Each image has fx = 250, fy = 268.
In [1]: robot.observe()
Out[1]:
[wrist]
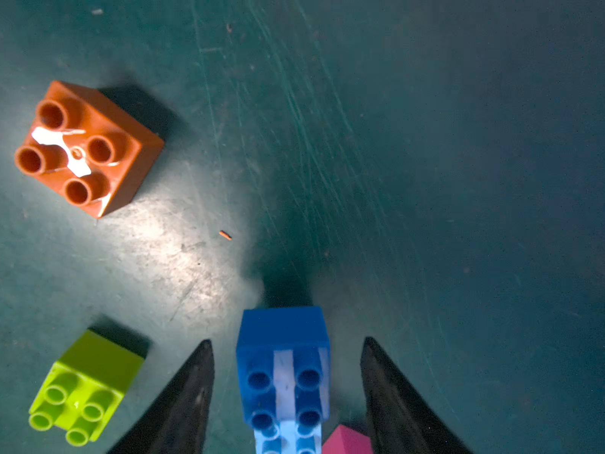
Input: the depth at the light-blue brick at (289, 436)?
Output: 9.8 centimeters
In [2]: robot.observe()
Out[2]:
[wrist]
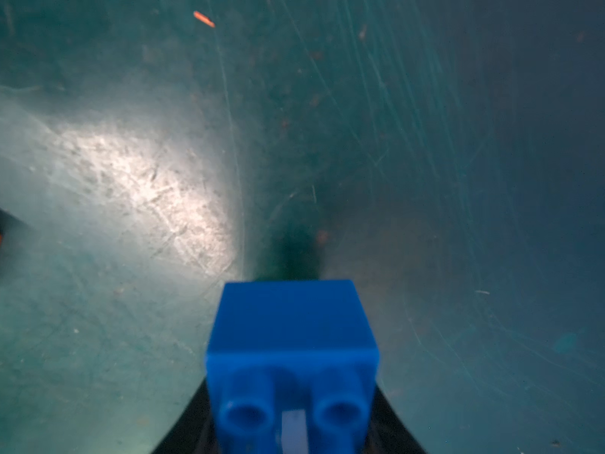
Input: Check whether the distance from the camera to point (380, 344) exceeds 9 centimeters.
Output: yes
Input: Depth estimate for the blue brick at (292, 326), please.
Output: 6.6 centimeters
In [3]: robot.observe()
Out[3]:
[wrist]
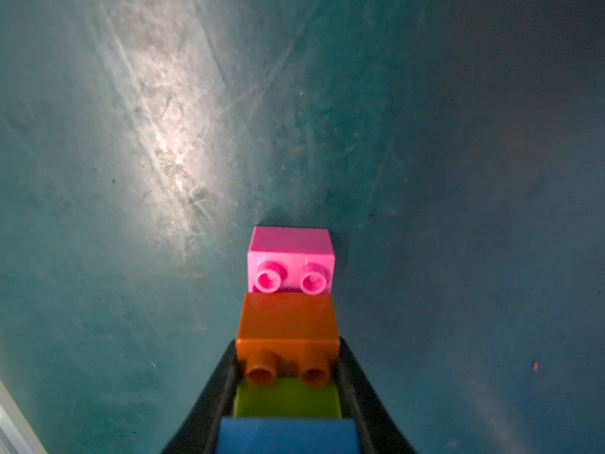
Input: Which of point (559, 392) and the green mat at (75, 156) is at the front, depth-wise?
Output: the green mat at (75, 156)
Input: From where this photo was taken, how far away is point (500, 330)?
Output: 13.9 centimeters
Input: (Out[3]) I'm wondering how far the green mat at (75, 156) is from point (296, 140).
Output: 8.5 centimeters
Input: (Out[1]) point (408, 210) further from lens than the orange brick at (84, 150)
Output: yes
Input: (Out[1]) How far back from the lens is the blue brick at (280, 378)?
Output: 8.9 centimeters
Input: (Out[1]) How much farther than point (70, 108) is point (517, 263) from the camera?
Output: 5.9 centimeters
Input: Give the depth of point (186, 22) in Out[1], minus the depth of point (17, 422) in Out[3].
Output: -6.8 centimeters
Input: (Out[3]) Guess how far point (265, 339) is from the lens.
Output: 7.6 centimeters
